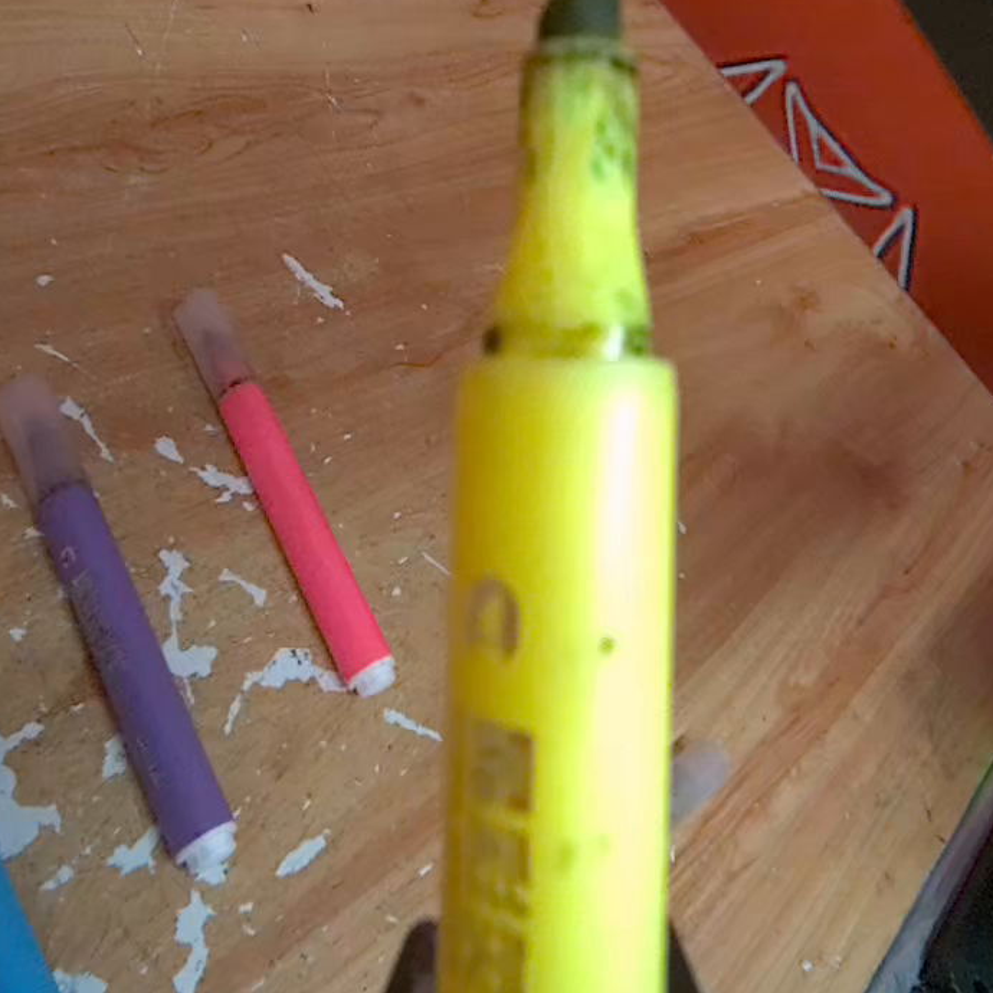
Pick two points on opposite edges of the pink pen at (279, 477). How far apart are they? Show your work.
Physical size: about 13.5 cm
Endpoints: (194, 293), (379, 693)
Size in pixels = sqrt((379 - 194)^2 + (693 - 293)^2) = 441 px
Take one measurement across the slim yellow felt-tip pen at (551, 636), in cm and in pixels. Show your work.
Physical size: about 1.3 cm
Endpoints: (452, 633), (670, 640)
Size in pixels = sqrt((670 - 452)^2 + (640 - 633)^2) = 218 px
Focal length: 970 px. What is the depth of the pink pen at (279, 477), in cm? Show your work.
Distance = focal length * physical size / size in pixels = 970 * 13.5 / 441 = 29.7 cm
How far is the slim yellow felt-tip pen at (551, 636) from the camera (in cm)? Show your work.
Distance = focal length * physical size / size in pixels = 970 * 1.3 / 218 = 5.8 cm
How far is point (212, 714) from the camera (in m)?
0.260
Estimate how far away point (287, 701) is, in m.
0.271
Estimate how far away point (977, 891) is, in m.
0.351
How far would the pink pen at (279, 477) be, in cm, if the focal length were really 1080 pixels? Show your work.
Distance = focal length * physical size / size in pixels = 1080 * 13.5 / 441 = 33.1 cm
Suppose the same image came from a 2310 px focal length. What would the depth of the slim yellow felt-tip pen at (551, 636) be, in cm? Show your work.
Distance = focal length * physical size / size in pixels = 2310 * 1.3 / 218 = 13.8 cm
